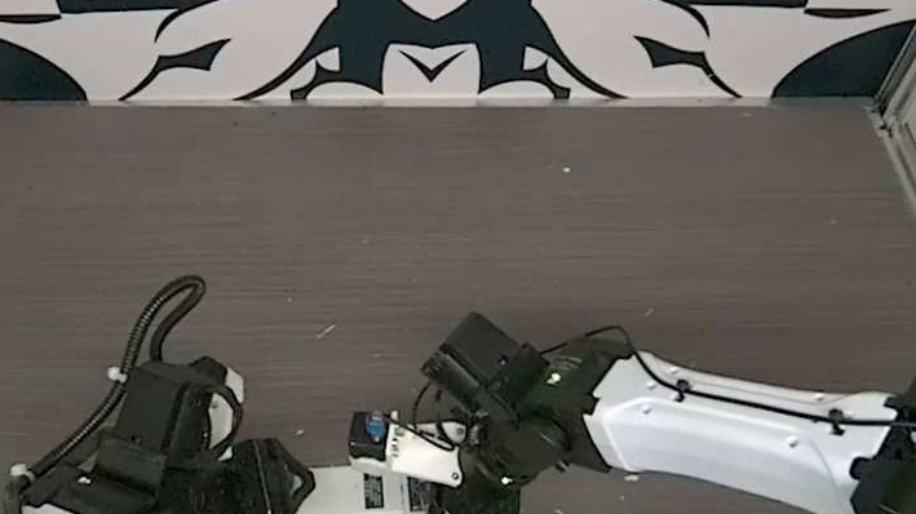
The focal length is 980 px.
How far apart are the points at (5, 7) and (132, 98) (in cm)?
19.0
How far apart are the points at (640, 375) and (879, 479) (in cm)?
16.7
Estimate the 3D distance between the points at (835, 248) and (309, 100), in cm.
66.0
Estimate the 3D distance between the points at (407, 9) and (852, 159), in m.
0.589
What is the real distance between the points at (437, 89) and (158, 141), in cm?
35.9
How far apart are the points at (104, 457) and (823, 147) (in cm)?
95.1
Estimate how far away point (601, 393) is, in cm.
62.1
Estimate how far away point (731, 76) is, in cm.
125.5
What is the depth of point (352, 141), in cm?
122.7
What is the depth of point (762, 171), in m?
1.202
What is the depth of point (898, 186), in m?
1.186
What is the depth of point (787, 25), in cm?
118.3
